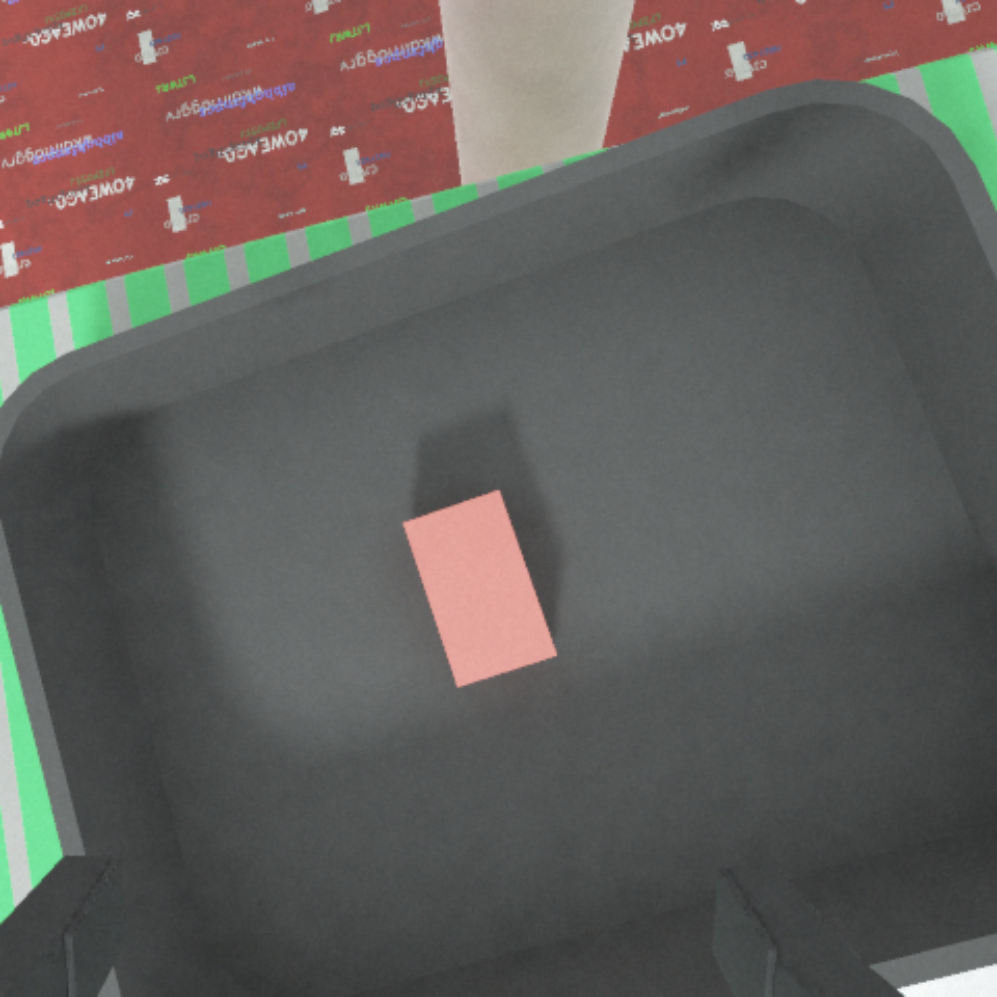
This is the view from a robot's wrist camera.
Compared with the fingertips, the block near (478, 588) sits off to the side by 1.5 cm right.
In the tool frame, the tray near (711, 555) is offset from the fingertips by 7.7 cm right, 2.8 cm up and 10.1 cm forward.
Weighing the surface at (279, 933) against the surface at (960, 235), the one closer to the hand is the surface at (279, 933).
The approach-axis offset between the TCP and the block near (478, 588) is 9.2 cm.
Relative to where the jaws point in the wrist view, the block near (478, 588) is 2.1 cm up.
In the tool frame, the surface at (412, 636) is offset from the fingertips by 0.2 cm left, 0.4 cm up and 10.5 cm forward.
